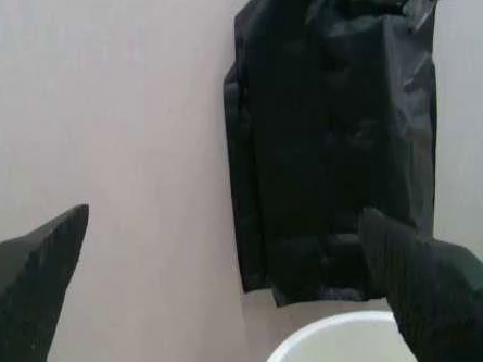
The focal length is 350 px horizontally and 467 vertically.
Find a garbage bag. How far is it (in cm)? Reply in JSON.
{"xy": [330, 85], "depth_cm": 45.2}
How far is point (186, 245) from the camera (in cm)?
56.0
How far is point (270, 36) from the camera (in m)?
0.451
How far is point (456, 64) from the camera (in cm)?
51.6
